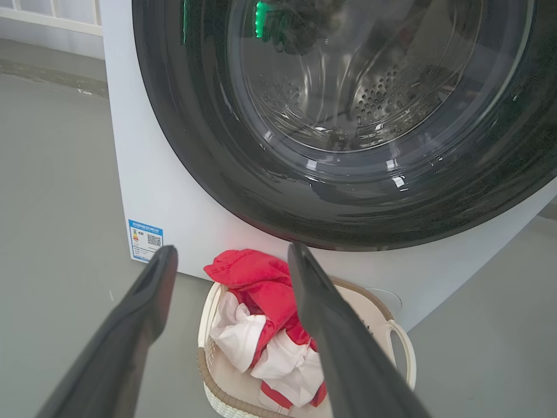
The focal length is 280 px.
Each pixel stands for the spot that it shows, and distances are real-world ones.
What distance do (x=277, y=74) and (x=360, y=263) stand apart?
13.38 inches

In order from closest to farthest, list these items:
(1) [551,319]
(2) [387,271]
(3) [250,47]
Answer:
(3) [250,47]
(2) [387,271]
(1) [551,319]

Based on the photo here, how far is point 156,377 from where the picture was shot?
416 millimetres

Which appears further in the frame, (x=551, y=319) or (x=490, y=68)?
(x=551, y=319)

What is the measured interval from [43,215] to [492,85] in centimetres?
80.1

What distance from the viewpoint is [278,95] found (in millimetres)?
392

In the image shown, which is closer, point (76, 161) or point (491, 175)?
point (491, 175)

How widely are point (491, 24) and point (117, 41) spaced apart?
416mm

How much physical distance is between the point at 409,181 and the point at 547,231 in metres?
1.246

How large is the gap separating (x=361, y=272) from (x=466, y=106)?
0.298 m

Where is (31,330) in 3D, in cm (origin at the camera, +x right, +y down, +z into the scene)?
(-40.0, 19.6, 39.1)

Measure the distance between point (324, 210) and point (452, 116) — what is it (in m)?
0.202

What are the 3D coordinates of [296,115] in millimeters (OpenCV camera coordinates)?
(24, -133, 413)

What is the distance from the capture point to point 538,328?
2.709 ft

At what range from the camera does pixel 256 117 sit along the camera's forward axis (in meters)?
0.398

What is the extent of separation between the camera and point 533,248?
1.181 meters

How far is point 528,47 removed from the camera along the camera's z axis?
322mm

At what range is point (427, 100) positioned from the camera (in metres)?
0.393

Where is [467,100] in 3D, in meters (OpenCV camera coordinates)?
(0.232, -0.134, 0.374)

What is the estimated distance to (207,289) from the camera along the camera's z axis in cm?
56.0

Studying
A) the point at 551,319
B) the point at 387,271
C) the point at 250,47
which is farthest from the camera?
the point at 551,319

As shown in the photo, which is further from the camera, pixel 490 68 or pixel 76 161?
pixel 76 161

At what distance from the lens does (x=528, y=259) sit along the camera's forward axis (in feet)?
3.613
